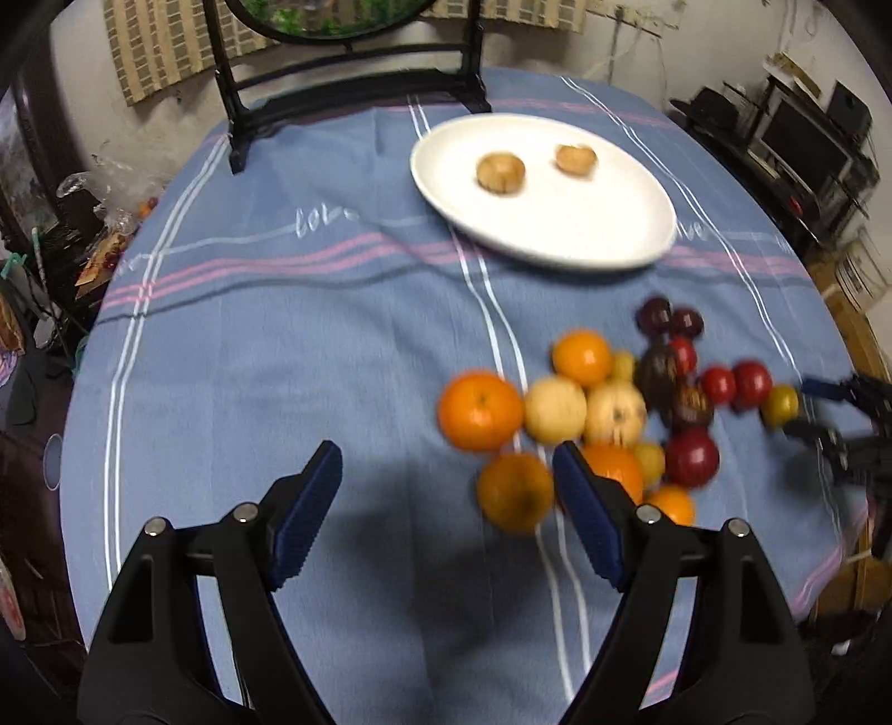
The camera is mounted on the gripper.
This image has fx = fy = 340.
depth at the orange at (481,409):
6.4 inches
the orange at (481,409) measured width:
1.6 inches
the white plate at (611,220) z distance from camera:
11.0 inches
sensor-to-black stand at (466,86) distance:
15.2 inches
